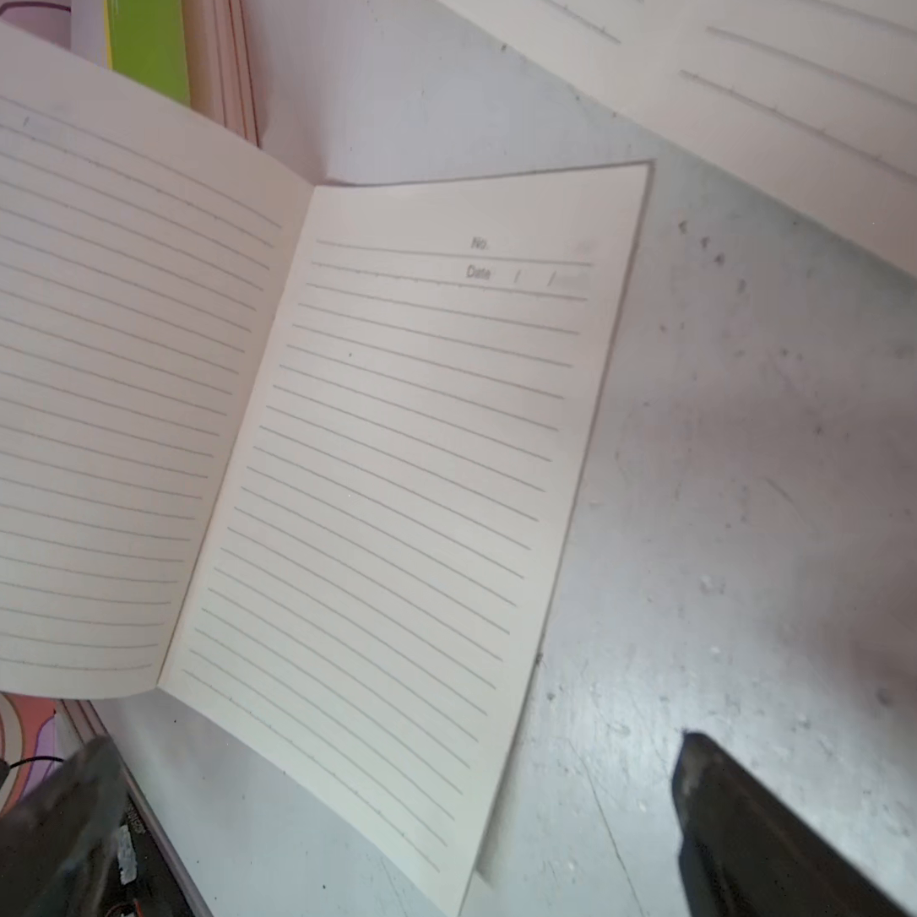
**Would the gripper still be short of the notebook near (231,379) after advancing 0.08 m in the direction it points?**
Yes.

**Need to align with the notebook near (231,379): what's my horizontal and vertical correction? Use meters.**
Left: 0.077 m, up: 0.001 m.

